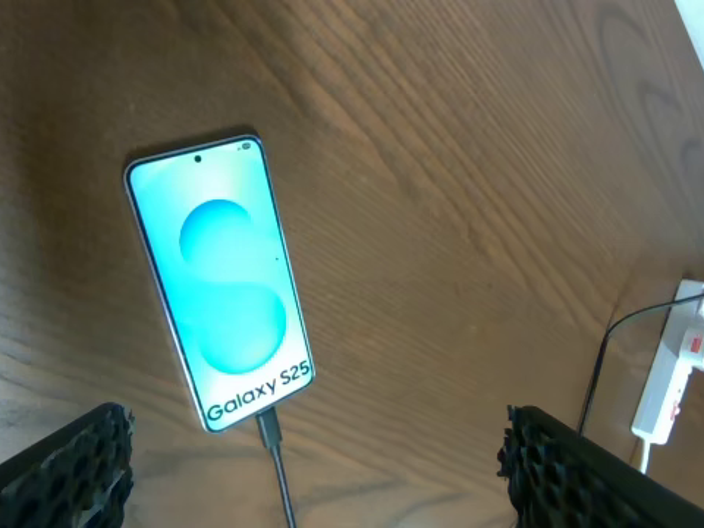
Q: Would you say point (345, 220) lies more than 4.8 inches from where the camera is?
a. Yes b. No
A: a.
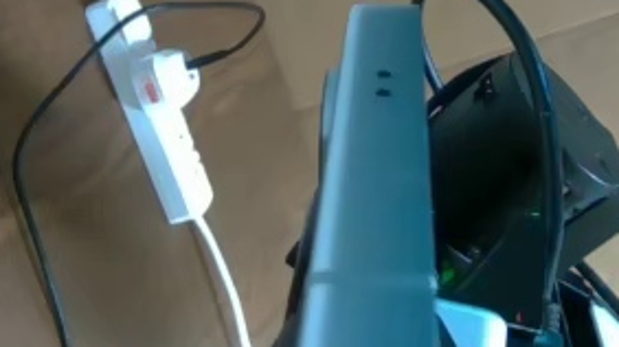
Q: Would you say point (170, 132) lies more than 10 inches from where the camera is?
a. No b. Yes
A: b.
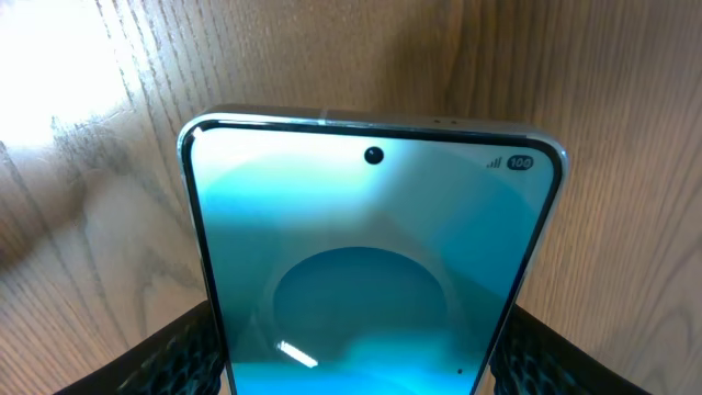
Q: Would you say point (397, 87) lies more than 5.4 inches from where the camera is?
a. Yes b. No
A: a.
